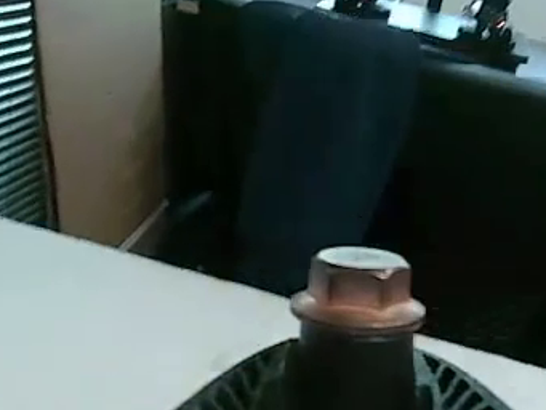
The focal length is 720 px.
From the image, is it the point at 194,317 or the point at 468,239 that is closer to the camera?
the point at 194,317

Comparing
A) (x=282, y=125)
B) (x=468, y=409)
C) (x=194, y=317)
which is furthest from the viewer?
(x=282, y=125)

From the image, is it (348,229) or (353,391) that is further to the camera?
(348,229)

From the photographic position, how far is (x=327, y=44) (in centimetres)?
68.6

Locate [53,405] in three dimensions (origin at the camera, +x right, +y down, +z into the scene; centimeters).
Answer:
(-12.4, 11.5, 42.9)

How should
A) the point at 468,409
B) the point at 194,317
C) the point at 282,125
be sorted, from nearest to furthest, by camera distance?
the point at 468,409, the point at 194,317, the point at 282,125

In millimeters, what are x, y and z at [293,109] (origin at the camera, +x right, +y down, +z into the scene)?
(21, -93, 718)

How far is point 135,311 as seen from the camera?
0.529 m

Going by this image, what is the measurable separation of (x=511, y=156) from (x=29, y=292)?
48.2 cm

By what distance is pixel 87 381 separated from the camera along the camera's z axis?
1.480 feet

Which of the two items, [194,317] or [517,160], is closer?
[194,317]

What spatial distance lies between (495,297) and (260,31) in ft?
1.396

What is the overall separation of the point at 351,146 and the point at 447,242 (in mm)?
194

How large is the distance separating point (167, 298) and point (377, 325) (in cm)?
44.9

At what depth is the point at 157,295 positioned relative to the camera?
1.811 ft

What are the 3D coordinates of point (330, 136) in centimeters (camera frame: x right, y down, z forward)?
(5.6, -6.7, 71.2)

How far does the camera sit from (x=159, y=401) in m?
0.443

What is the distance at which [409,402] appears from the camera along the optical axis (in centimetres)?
12.1

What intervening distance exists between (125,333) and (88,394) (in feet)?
0.218

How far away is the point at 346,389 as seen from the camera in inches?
4.64

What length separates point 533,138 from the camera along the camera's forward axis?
0.726 metres

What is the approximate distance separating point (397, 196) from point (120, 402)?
42.7 cm

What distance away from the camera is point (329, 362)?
0.117m
